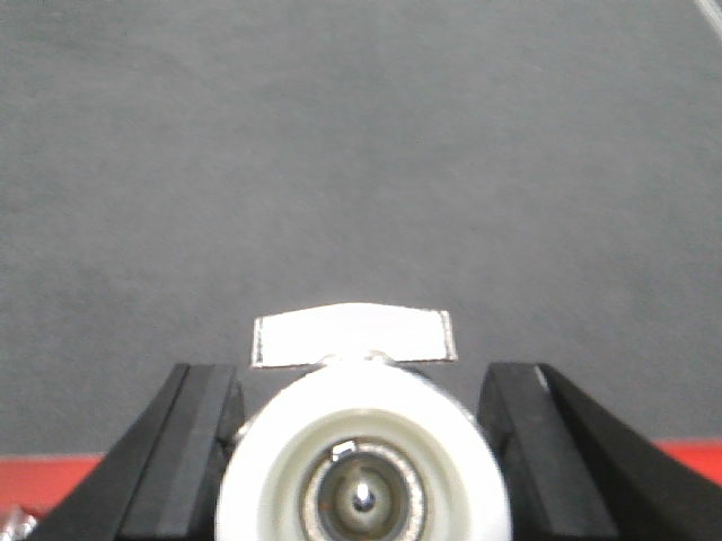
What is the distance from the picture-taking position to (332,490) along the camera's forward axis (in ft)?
0.30

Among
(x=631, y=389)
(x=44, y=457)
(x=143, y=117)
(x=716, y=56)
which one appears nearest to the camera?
(x=44, y=457)

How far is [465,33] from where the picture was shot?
0.70 meters

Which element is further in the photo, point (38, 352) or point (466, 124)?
point (466, 124)

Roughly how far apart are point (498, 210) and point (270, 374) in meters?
0.26

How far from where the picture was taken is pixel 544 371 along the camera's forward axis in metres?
0.10

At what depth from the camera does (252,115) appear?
0.60 m

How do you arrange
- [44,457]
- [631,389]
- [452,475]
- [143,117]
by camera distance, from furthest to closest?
[143,117] → [631,389] → [44,457] → [452,475]

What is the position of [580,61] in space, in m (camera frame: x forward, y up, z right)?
(0.667, 0.227, 0.261)

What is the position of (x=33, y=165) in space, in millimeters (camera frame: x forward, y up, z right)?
(549, 86, -319)

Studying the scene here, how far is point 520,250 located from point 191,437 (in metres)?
0.44

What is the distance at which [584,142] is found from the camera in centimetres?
59.0

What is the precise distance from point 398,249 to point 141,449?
414 mm

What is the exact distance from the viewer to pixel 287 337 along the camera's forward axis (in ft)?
0.47

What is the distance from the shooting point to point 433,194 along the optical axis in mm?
537

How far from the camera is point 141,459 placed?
0.09 metres

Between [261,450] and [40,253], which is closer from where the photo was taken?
[261,450]

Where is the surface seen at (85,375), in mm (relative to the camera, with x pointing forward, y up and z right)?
(413, -91, -202)

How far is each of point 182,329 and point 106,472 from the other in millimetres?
374

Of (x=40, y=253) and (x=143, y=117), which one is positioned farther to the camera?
(x=143, y=117)

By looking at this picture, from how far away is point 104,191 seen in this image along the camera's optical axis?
1.740ft

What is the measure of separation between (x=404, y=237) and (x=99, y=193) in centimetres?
28.9

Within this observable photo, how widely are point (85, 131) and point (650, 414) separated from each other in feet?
1.90
